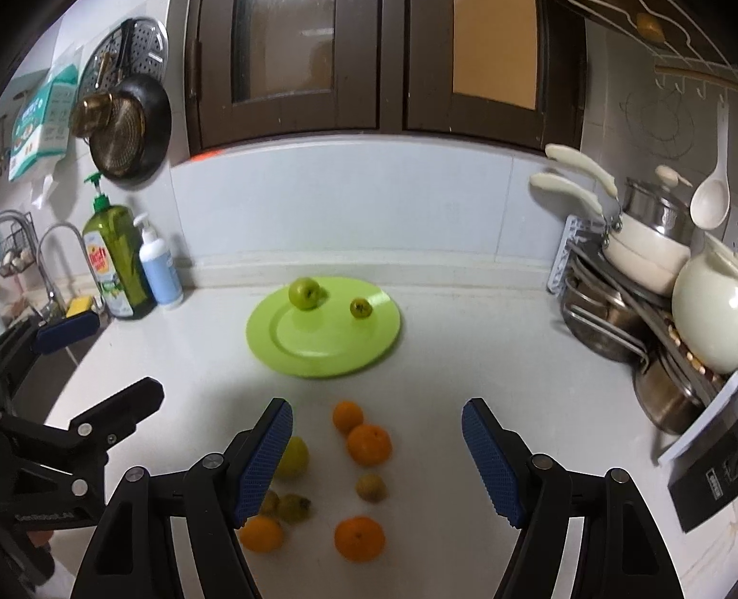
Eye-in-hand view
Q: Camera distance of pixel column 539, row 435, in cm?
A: I'd estimate 26.9 centimetres.
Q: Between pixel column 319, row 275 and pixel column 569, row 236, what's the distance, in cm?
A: Best guess: 46.2 centimetres.
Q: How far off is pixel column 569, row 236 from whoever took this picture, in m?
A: Roughly 0.431 metres.
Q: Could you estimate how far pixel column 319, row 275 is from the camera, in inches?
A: The depth is 20.6 inches.
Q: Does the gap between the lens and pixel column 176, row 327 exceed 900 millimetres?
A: No.
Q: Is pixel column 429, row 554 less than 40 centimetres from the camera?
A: Yes.
